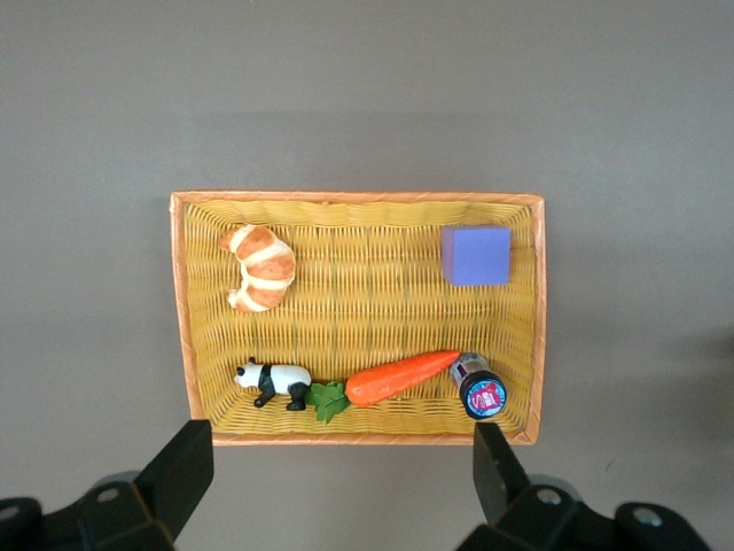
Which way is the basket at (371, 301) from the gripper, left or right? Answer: Right
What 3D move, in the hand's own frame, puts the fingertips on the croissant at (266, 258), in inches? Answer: Left: 4.1in, up: 2.3in and forward: 12.8in
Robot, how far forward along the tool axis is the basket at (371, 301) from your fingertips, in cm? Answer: About 37.9cm
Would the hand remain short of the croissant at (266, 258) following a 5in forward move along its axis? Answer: Yes
